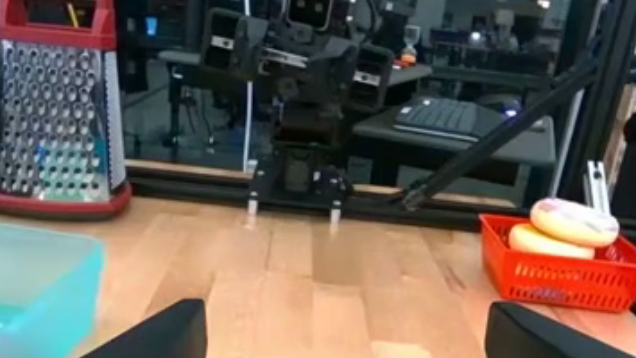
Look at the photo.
i need the depth for point (626, 312)
(Unit: millimetres) Format: JSON
=> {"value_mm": 606}
What's the depth of point (457, 215) in this frame in millimetres? Format: JSON
=> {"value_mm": 795}
Of point (346, 15) and point (189, 194), which is a longer way from the camera? Format: JSON
=> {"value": "point (189, 194)"}
